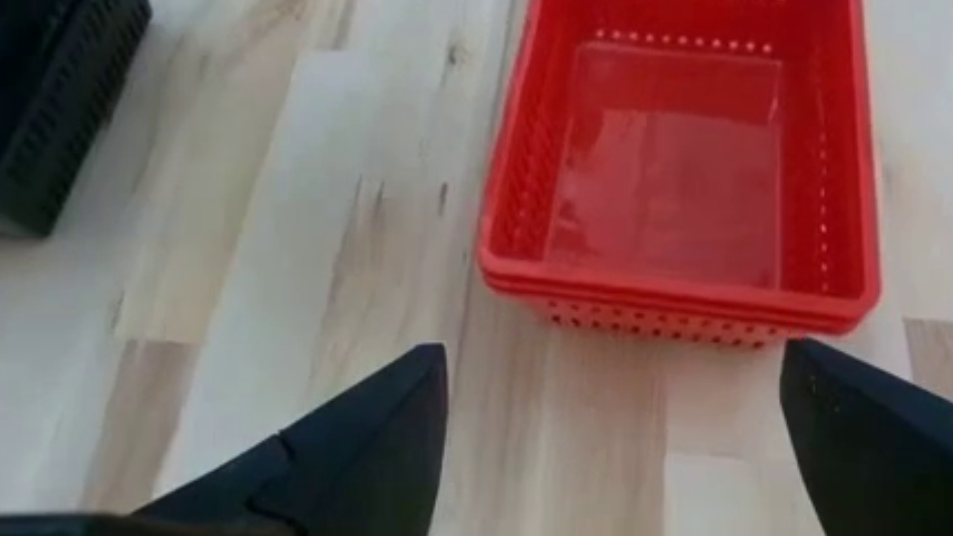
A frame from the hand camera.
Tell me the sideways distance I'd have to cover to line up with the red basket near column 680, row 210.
My estimate is 0.043 metres right.

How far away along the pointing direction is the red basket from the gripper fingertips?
Around 0.182 metres forward.

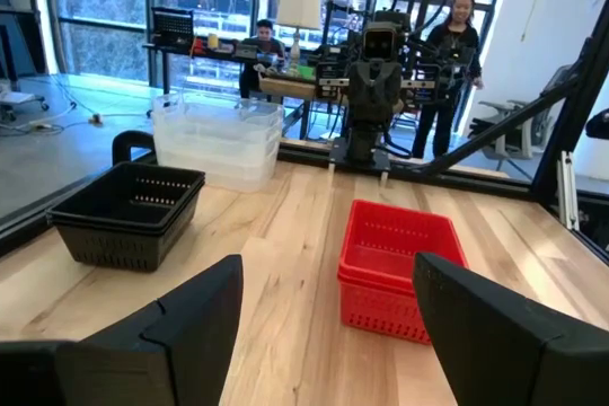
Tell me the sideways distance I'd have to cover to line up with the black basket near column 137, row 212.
My estimate is 0.213 metres left.

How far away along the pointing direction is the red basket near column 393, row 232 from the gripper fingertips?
Around 0.309 metres forward.

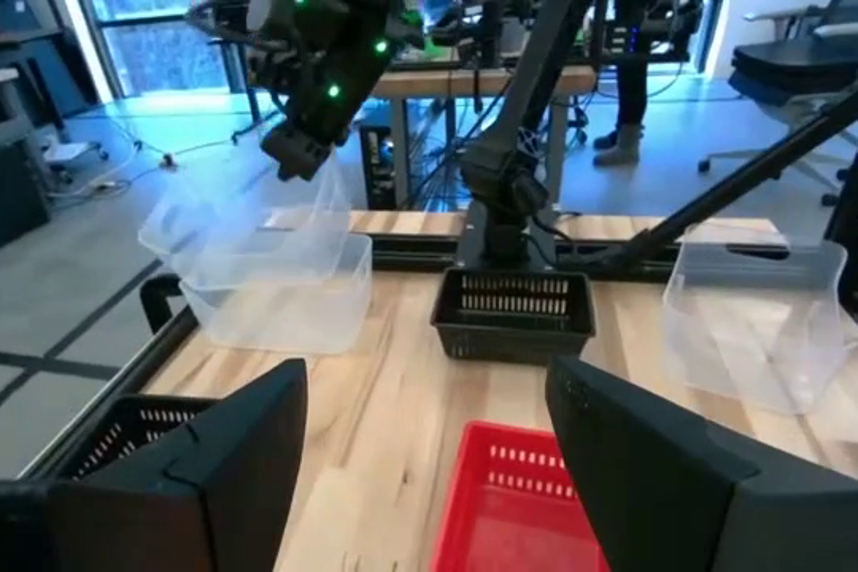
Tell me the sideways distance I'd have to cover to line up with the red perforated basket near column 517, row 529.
My estimate is 0.091 metres right.

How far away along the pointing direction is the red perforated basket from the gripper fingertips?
Around 0.197 metres forward.

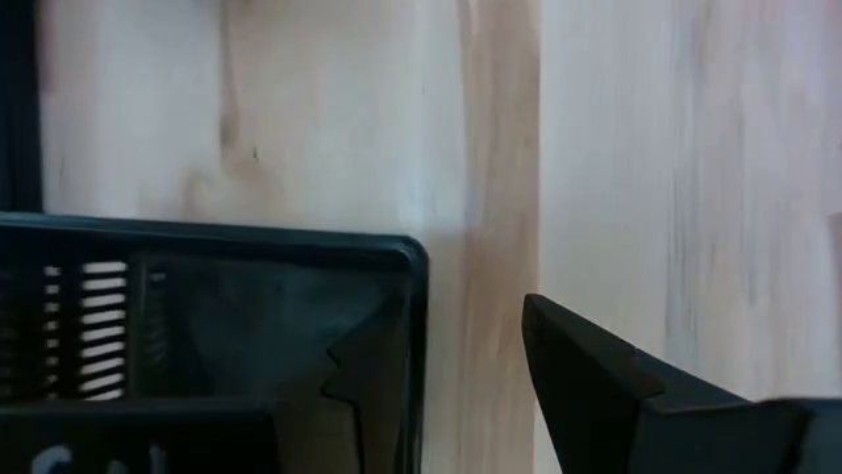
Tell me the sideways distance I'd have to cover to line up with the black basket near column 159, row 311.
My estimate is 0.127 metres left.

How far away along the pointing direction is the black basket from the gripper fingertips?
Around 0.068 metres forward.

